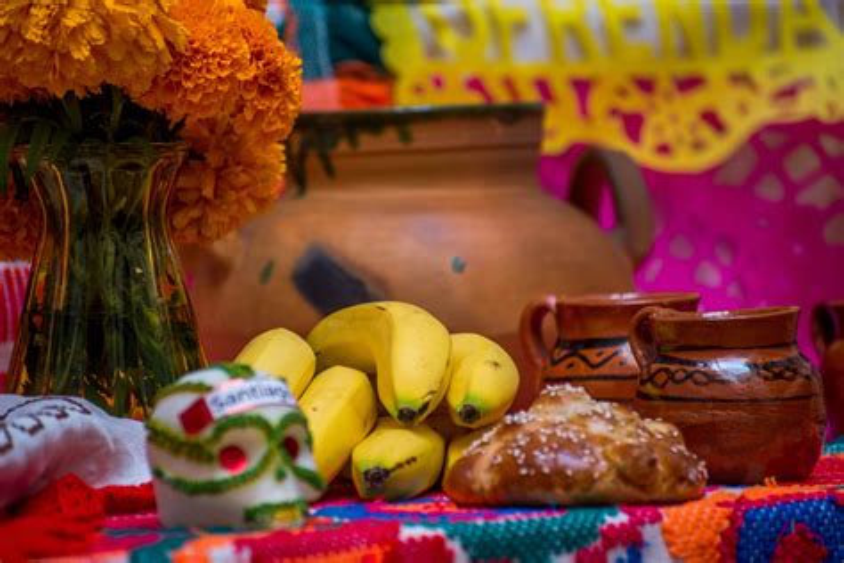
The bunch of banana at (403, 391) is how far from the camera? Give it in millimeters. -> 1259
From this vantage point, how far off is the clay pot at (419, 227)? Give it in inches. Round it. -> 67
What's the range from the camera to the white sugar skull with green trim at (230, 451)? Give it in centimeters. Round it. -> 113
